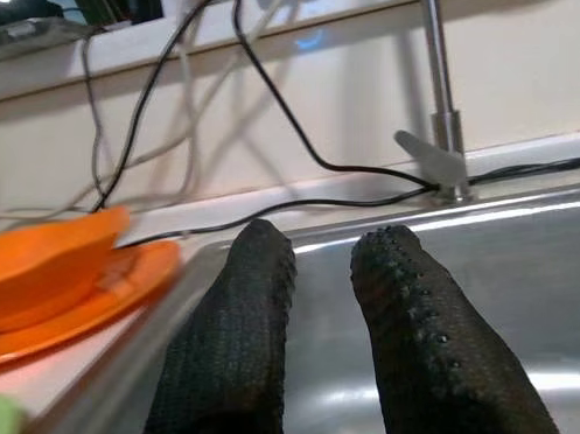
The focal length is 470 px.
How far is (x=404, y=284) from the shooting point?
76 millimetres

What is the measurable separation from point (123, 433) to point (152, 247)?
24.1cm

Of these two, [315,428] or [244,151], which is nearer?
[315,428]

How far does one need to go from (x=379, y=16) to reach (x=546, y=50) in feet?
0.57

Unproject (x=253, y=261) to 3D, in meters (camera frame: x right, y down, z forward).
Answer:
(-0.006, 0.008, 0.084)

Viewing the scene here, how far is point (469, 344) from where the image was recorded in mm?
63

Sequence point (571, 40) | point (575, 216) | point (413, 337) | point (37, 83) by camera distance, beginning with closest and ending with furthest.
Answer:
1. point (413, 337)
2. point (575, 216)
3. point (571, 40)
4. point (37, 83)

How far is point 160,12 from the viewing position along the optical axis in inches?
21.27

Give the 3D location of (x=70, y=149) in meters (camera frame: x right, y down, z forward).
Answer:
(-0.266, -0.082, 0.563)

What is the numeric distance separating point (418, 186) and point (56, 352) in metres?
0.37

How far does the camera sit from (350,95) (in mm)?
502

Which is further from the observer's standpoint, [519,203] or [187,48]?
[187,48]

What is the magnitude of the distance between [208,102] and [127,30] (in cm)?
11.0

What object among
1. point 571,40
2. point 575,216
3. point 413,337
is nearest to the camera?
point 413,337

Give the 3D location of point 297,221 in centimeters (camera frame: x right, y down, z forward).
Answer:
(0.8, 0.4, 50.9)

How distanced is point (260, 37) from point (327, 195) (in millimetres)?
186

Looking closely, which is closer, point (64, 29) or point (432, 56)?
point (432, 56)

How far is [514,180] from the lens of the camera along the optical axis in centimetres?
47.4

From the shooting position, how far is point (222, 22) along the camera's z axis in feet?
1.54

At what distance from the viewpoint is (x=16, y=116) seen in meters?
0.57

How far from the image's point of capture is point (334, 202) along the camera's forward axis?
0.51 meters

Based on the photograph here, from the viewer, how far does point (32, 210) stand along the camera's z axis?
1.941 feet

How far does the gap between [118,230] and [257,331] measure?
354mm
